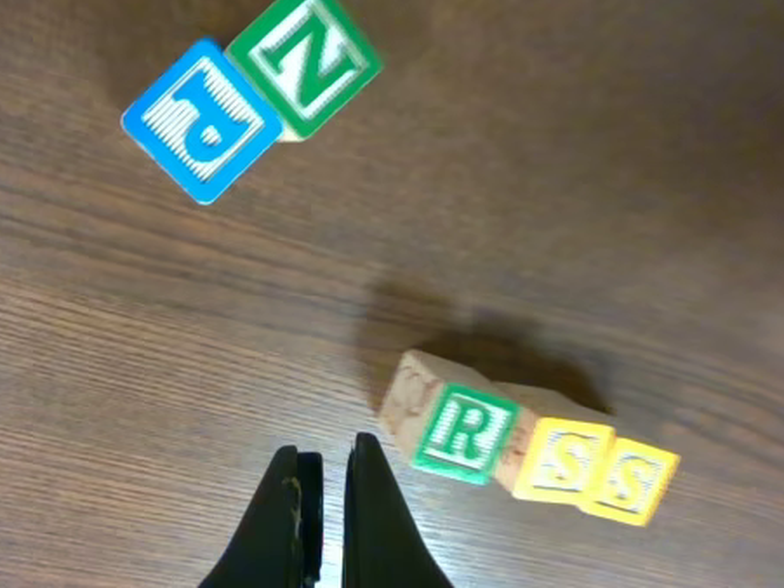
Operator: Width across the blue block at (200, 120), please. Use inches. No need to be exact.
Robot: 1 in.
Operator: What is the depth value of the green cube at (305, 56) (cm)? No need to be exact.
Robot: 14 cm.
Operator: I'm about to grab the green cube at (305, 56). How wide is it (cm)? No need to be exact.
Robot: 3 cm.
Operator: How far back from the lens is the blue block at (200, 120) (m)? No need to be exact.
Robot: 0.14 m.
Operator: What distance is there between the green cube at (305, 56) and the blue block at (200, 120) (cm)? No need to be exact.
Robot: 3 cm.
